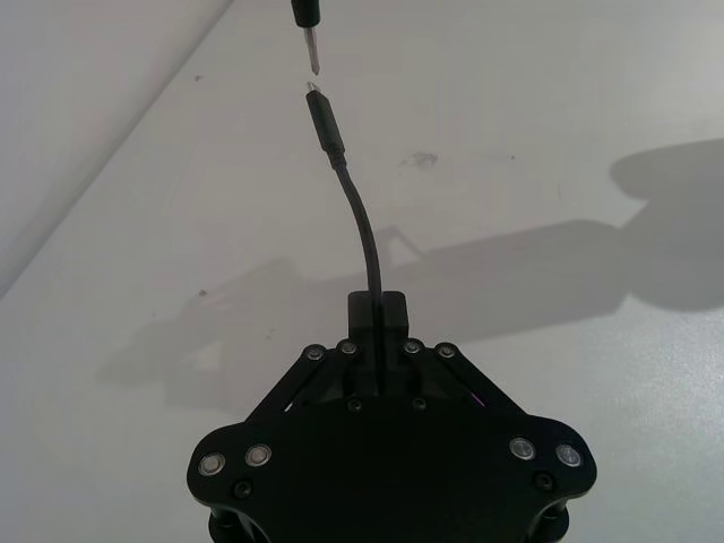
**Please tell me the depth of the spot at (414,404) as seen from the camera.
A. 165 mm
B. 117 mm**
B

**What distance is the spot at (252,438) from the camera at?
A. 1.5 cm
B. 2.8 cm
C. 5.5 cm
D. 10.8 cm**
D

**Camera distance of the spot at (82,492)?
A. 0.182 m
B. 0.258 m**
B

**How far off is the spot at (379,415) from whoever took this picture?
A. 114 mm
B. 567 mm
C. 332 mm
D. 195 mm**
A

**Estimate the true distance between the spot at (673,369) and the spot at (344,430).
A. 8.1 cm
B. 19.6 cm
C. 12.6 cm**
B

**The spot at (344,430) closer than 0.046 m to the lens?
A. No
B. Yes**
A

